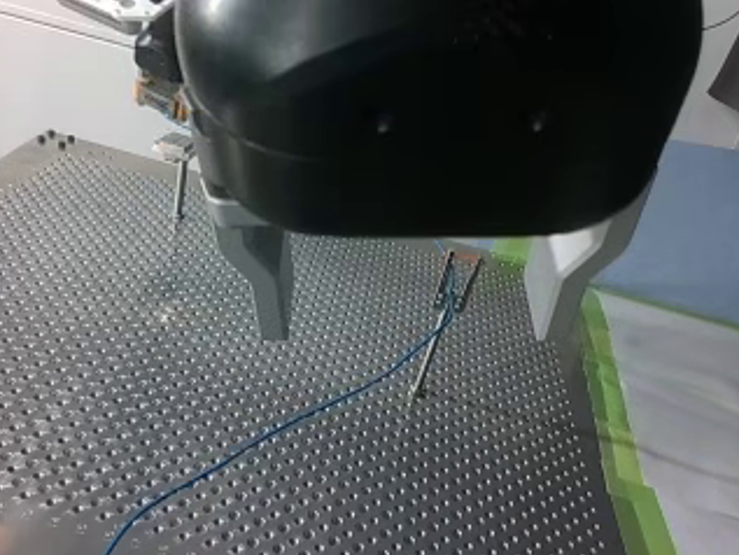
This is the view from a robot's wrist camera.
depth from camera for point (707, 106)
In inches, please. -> 62.2 inches
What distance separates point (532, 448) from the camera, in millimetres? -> 706 millimetres
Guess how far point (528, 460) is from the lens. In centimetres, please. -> 69.0 centimetres
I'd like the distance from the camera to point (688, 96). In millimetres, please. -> 1575 millimetres
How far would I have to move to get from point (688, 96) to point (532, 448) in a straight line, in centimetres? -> 116.5 centimetres
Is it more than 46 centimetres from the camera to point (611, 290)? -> Yes
